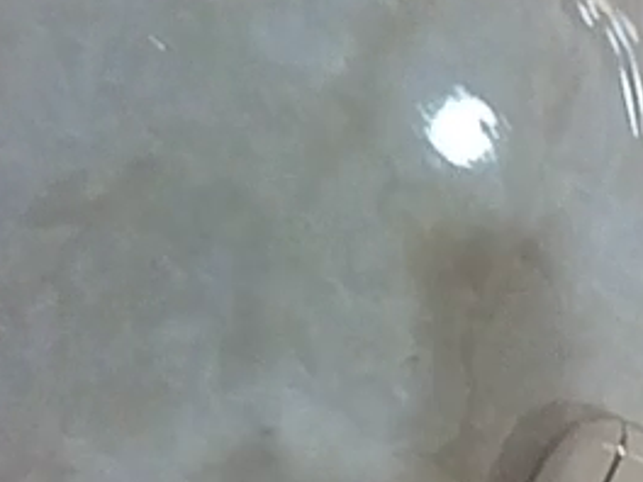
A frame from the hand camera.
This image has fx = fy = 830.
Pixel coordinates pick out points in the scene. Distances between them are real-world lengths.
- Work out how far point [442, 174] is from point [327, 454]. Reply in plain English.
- That's roughly 9.1 cm.
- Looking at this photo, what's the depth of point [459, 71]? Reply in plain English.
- Roughly 23.6 cm.
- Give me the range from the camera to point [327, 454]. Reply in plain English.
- Depth: 24.8 cm.
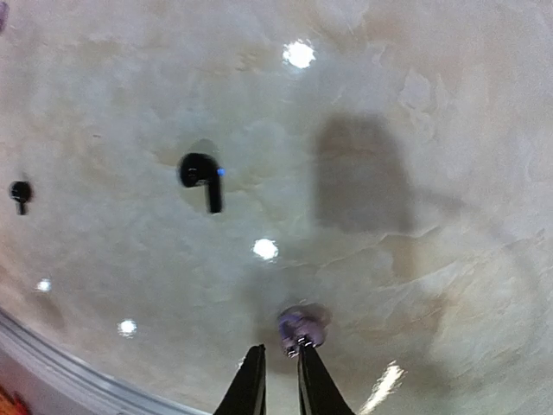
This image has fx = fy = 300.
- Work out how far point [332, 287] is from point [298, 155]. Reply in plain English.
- That's roughly 7.0 cm.
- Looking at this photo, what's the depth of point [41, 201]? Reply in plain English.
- Roughly 16.6 cm.
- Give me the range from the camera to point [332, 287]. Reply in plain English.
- Depth: 14.8 cm.
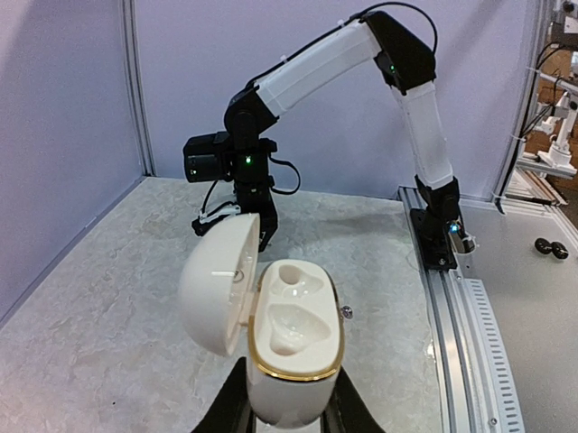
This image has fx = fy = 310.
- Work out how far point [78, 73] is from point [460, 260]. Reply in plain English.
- That's roughly 90.9 cm.
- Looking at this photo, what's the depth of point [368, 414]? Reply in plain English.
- Roughly 6.4 cm.
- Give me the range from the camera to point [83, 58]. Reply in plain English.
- Depth: 53.4 cm.
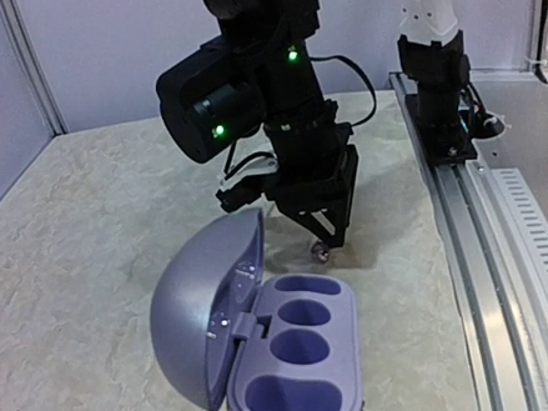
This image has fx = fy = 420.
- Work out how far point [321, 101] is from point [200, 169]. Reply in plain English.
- That's roughly 30.5 cm.
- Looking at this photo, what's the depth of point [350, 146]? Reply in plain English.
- Roughly 39.1 cm.
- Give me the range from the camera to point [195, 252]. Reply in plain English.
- Depth: 8.8 cm.
